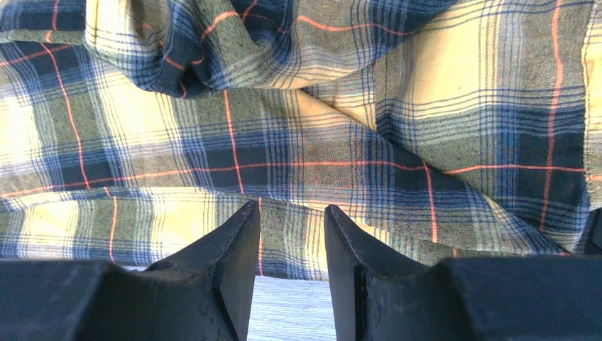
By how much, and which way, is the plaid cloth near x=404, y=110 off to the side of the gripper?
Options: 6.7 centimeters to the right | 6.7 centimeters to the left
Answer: 6.7 centimeters to the right
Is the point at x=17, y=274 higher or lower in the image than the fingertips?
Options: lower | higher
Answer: lower
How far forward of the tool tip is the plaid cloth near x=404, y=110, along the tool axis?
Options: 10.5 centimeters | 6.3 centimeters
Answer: 6.3 centimeters
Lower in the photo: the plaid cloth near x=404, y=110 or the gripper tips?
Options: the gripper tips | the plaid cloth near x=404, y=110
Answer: the gripper tips
